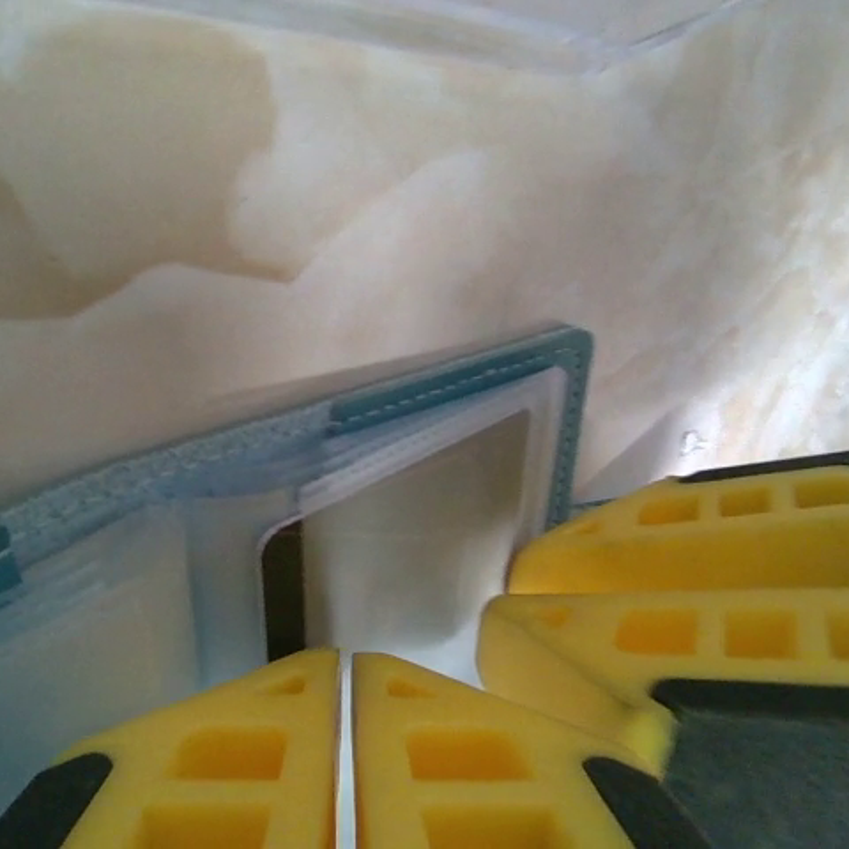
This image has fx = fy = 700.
How far ahead of the fingertips is the black card at (x=283, y=593), measured along the gripper's pointing direction? Answer in a sentence. -> That'd be 0.4in.
How far laterally do the gripper fingers have to travel to be aligned with the black card at (x=283, y=593)? Tell me briefly. -> 0.4in left to line up with the black card at (x=283, y=593).
